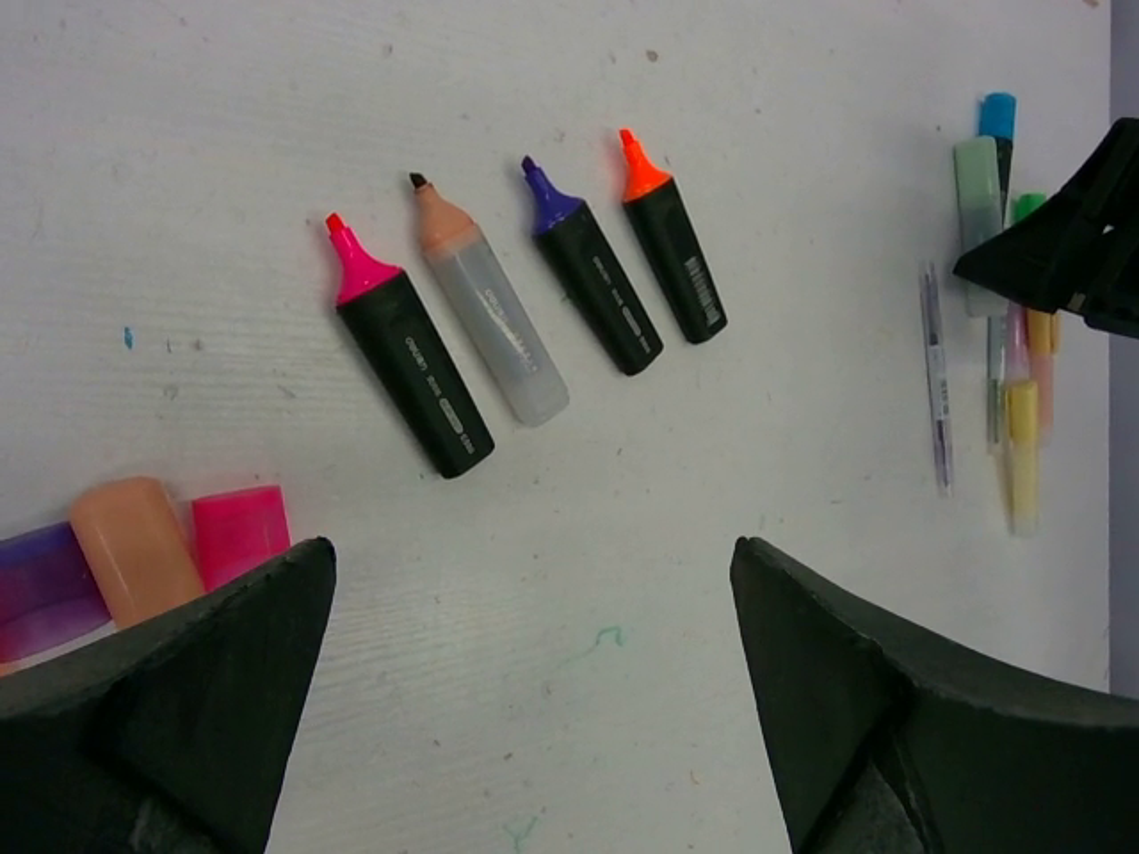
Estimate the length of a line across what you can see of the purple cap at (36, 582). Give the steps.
Physical size: about 3.1 cm
Edges: (21, 536), (57, 644)
Size in pixels = sqrt((57 - 21)^2 + (644 - 536)^2) = 114 px
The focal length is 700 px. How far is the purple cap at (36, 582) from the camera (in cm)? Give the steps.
Depth = focal length * physical size / size in pixels = 700 * 3.1 / 114 = 19.0 cm
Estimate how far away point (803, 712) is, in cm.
10.7
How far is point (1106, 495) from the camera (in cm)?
61.3
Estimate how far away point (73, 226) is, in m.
0.197
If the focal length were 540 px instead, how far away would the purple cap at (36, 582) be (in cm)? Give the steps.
Depth = focal length * physical size / size in pixels = 540 * 3.1 / 114 = 14.7 cm
